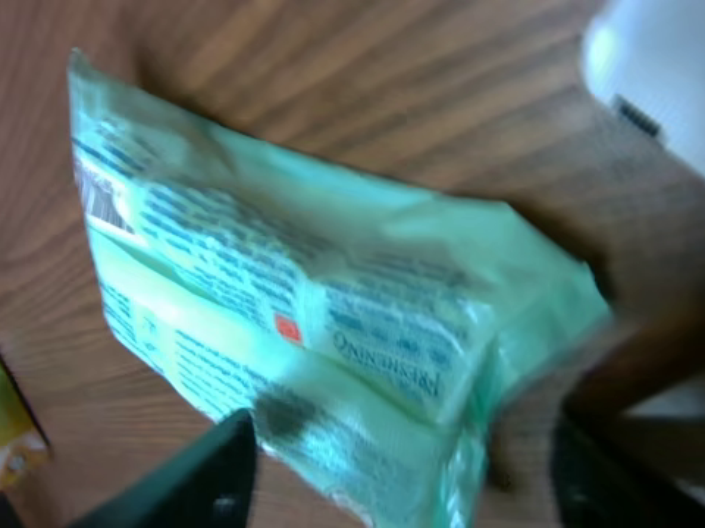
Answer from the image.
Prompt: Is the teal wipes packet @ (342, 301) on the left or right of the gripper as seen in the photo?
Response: Left

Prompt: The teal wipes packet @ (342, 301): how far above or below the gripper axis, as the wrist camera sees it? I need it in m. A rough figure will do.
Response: Up 0.03 metres

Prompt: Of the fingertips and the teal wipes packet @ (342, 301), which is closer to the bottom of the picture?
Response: The fingertips

